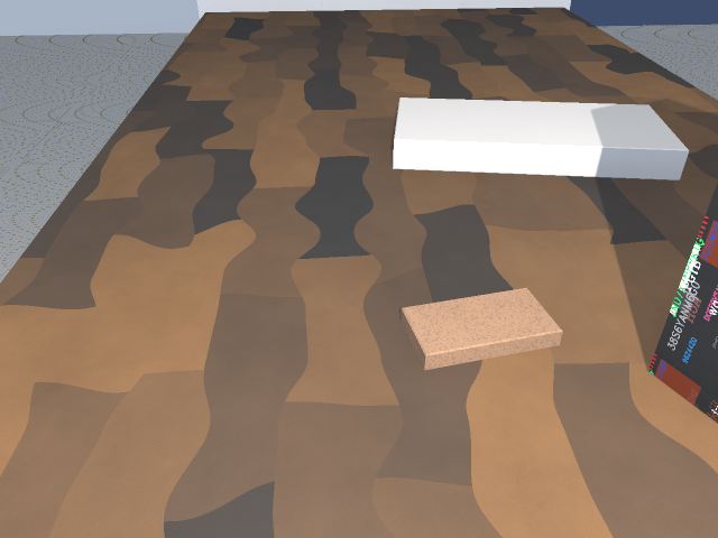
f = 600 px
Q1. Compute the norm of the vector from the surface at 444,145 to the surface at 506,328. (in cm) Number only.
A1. 22.8

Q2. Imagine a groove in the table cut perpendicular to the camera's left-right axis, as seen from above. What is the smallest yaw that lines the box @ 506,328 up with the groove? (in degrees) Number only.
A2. 76

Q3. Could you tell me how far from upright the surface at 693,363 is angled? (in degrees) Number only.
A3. 0

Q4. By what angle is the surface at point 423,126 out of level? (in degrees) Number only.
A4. 0

